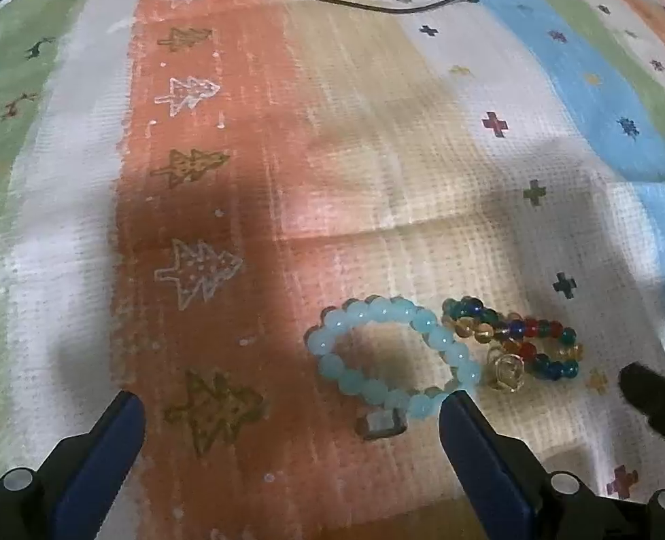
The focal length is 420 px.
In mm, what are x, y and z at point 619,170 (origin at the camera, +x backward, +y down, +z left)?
(-242, -72, -207)

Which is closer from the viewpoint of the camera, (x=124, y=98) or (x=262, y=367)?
(x=262, y=367)

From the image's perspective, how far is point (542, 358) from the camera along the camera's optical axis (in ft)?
0.612

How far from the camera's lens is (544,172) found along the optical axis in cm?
23.0

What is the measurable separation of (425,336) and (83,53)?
31.8 centimetres

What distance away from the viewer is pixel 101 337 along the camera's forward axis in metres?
0.167

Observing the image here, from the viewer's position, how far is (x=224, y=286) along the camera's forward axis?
0.613 ft

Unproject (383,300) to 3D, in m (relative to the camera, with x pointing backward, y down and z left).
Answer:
(-0.192, 0.014, -0.024)

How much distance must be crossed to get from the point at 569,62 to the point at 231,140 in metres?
0.301

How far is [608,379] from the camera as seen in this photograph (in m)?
0.183

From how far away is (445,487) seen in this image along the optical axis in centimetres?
15.8

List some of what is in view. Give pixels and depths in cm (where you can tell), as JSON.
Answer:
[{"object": "striped cloth", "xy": [352, 126], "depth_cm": 23.5}, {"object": "pale blue bracelet", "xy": [394, 356]}]

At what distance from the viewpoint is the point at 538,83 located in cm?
27.3

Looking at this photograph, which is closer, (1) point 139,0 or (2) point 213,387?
(2) point 213,387

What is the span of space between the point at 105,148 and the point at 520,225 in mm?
242

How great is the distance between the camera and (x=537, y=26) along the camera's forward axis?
1.040 feet

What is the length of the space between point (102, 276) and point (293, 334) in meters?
0.097

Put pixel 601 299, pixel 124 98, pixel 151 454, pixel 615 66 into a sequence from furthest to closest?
1. pixel 615 66
2. pixel 124 98
3. pixel 601 299
4. pixel 151 454
